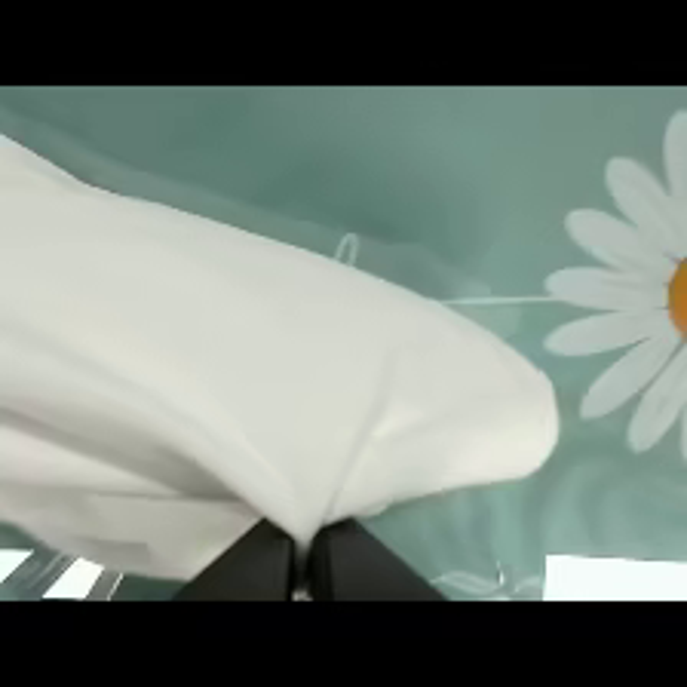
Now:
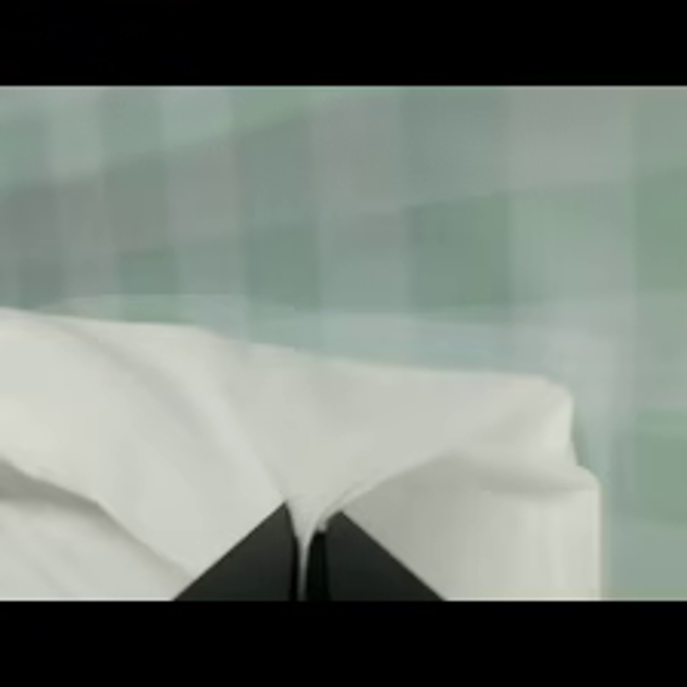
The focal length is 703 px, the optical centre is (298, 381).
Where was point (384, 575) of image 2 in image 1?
on the gripper
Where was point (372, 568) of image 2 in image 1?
on the gripper
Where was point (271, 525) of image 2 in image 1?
on the gripper
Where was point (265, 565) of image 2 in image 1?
on the gripper
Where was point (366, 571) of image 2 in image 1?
on the gripper
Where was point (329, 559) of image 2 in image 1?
on the gripper
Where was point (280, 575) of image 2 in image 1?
on the gripper
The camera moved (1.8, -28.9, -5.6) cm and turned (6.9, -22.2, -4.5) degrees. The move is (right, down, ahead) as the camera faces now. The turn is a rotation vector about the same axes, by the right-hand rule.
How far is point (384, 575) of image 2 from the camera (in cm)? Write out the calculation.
Match in image 1: it moves with the camera, so can't triangulate
Depth by eye: about 14.2 cm
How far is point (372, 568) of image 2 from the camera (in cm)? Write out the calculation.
Match in image 1: it moves with the camera, so can't triangulate
Depth by eye: about 14.5 cm
